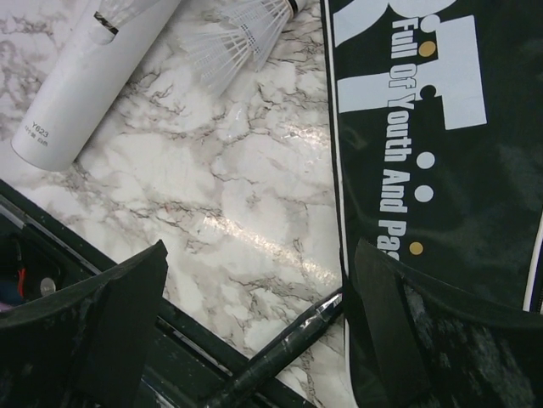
Consider the long white tube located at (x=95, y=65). Is the shuttlecock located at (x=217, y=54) to its right or its left in the image?
right

Do your fingertips sit left of the bag located at (x=436, y=81)? Yes or no?
Yes.

